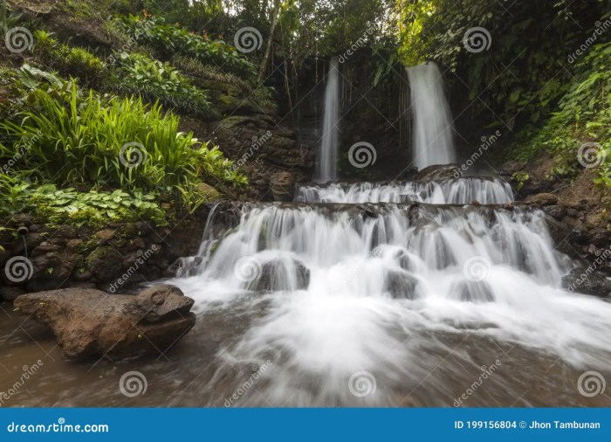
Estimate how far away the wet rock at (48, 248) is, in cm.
330.9
